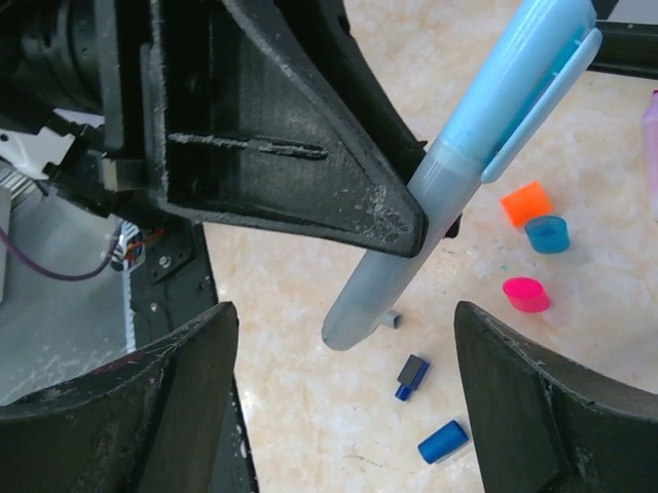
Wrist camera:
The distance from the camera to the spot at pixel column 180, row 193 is 14 cm.
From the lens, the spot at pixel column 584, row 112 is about 34 cm away.
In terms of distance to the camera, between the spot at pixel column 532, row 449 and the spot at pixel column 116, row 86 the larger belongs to the spot at pixel column 116, row 86.
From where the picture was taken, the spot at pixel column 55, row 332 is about 61 cm away.
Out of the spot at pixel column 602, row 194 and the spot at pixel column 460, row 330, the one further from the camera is the spot at pixel column 602, row 194.
